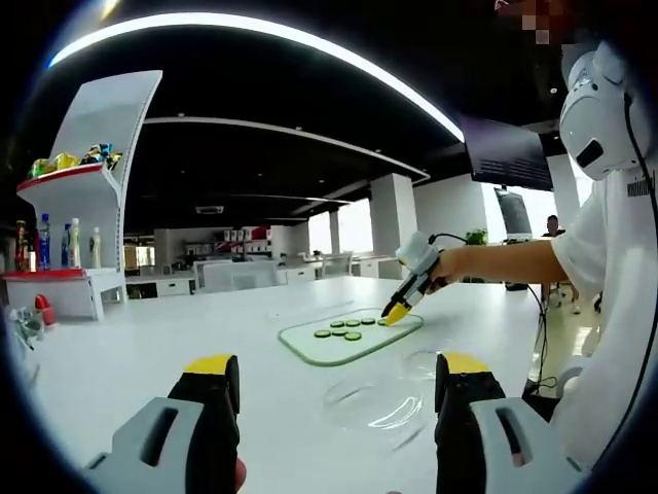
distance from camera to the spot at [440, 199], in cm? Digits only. 483.0
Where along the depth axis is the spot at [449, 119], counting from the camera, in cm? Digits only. 218.4
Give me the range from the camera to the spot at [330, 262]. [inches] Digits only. 120.7
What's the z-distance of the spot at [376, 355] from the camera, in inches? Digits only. 12.4
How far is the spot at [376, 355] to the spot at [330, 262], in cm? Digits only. 275.5
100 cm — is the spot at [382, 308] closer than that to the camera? Yes
